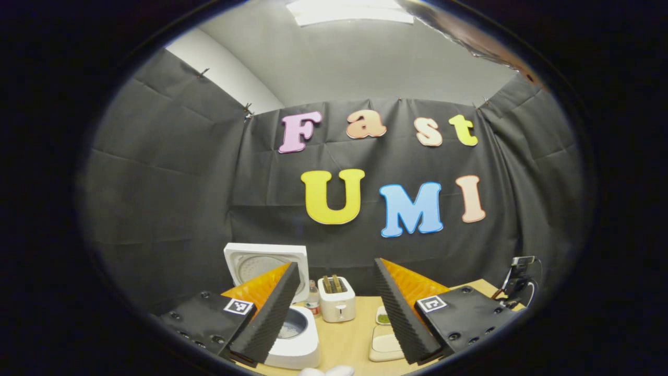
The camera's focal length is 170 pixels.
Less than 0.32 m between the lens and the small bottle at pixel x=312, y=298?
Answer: No
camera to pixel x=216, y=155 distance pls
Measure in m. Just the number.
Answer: 0.900
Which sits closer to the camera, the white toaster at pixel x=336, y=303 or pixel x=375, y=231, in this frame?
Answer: white toaster at pixel x=336, y=303
